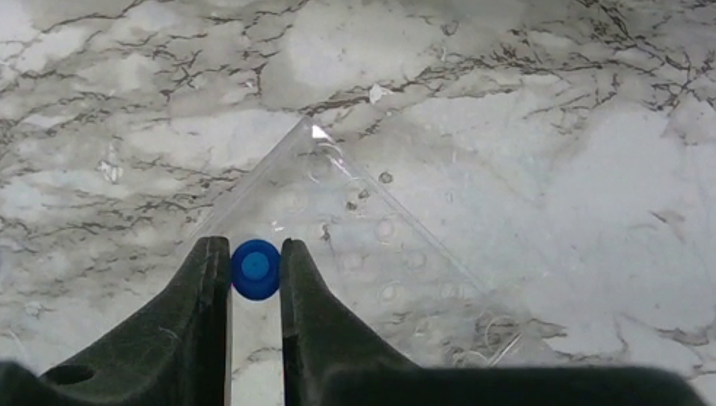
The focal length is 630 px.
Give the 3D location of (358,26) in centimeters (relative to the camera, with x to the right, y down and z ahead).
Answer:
(0.0, -7.8, 27.9)

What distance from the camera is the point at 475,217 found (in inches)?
11.15

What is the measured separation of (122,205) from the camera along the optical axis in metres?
0.268

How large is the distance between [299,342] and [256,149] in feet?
0.644

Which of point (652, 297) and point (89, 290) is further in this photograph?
point (652, 297)

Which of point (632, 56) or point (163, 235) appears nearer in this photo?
point (163, 235)

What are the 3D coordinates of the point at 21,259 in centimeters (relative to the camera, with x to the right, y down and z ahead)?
(-14.8, 2.5, 26.3)

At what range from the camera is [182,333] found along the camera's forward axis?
87 millimetres

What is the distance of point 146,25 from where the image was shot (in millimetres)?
269

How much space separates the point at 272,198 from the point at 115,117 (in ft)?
0.258

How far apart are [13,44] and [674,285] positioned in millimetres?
310

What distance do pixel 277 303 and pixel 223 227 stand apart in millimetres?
40

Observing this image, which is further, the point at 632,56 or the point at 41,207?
the point at 632,56

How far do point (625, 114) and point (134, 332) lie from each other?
0.257m

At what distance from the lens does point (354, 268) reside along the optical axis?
0.910 feet

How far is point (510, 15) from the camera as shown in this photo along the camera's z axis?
286mm

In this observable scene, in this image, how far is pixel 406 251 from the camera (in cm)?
28.0

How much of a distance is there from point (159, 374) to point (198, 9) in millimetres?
232

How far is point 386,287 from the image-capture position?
279 millimetres

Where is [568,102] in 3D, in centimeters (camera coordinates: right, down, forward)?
(9.1, -4.4, 28.8)

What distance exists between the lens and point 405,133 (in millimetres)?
281
